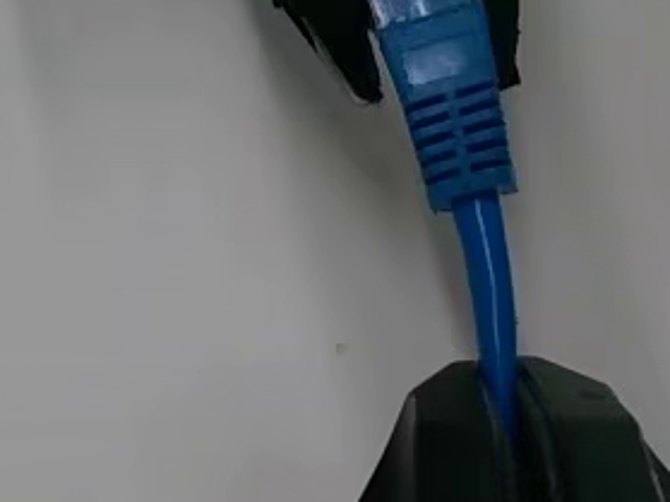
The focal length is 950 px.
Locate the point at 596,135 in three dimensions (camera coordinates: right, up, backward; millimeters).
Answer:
(46, 20, -164)

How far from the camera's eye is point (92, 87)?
0.163m

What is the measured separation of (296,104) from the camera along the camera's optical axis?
163 millimetres

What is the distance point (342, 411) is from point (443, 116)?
54mm

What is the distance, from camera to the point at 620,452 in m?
0.072

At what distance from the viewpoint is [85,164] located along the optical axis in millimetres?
159

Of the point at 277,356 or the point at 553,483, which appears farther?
the point at 277,356

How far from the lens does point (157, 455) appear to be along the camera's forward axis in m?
0.146

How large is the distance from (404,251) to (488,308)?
5.2cm

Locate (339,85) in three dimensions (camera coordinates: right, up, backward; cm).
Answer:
(0.1, 2.8, -16.4)

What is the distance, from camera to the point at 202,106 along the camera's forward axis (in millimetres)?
163

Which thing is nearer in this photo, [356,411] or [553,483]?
[553,483]

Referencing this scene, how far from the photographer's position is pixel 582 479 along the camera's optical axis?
0.069 m

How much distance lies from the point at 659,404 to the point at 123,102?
10.2 cm

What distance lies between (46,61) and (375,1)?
7.0cm

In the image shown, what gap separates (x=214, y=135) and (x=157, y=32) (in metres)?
0.021

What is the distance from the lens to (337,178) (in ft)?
0.524

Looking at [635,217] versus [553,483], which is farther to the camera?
[635,217]

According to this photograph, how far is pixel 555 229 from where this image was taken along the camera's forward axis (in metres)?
0.159

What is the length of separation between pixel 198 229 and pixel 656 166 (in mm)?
79

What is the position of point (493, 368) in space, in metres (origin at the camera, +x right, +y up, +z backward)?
(0.016, -0.012, -0.097)
